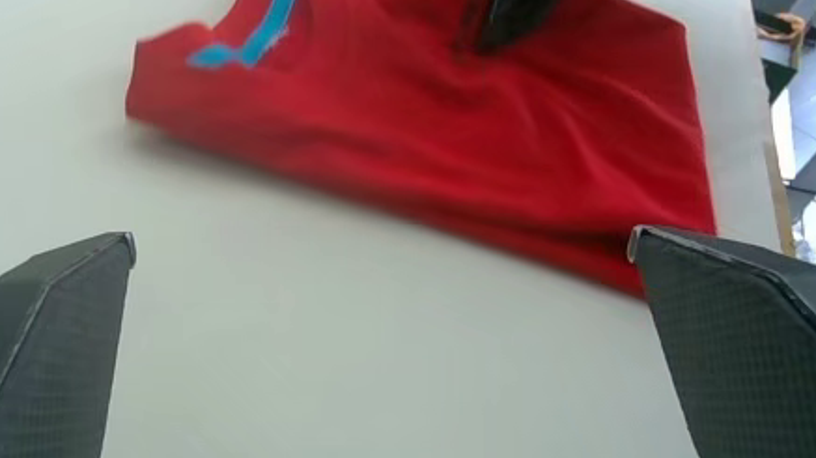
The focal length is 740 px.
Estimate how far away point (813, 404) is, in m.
0.065
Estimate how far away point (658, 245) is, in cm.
9.2
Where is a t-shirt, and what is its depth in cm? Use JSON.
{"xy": [342, 81], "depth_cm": 30.9}
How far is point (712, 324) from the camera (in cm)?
8.2
